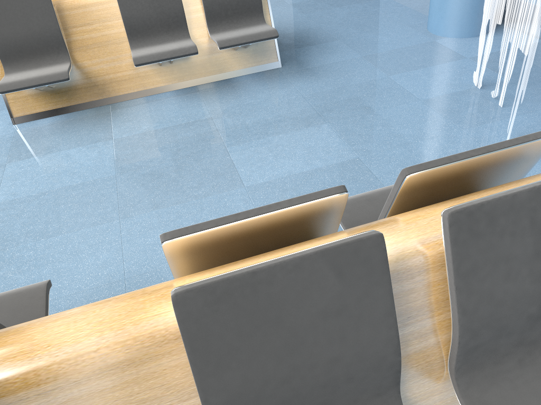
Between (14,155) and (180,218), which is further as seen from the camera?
(14,155)

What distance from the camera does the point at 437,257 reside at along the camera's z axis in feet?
3.90

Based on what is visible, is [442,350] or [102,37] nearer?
[442,350]

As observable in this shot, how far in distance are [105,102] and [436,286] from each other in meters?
3.38

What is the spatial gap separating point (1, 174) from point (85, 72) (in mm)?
1113

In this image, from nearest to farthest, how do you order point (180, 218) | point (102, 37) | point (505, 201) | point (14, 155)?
point (505, 201), point (180, 218), point (14, 155), point (102, 37)

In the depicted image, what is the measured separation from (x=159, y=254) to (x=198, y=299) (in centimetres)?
147

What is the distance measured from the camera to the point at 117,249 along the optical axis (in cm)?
245

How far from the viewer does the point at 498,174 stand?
1422 millimetres

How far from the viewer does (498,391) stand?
1267 millimetres

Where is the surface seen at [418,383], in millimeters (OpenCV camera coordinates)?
(407, 497, 1286)

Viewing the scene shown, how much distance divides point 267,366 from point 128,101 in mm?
3308

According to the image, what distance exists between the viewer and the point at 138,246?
8.06ft

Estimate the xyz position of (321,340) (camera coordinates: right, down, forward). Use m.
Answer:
(0.12, 0.32, 1.08)

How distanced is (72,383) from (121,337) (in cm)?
14

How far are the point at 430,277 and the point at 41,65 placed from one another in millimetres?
3517

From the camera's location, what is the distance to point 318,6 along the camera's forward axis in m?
5.52

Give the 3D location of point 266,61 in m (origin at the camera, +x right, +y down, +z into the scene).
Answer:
(-0.04, -1.24, 4.13)

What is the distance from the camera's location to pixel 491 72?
3.68 m

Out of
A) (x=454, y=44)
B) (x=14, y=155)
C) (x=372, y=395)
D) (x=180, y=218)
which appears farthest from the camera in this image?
(x=454, y=44)

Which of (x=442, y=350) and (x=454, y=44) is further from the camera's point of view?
(x=454, y=44)

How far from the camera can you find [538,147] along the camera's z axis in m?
1.34

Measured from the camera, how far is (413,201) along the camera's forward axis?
138 cm
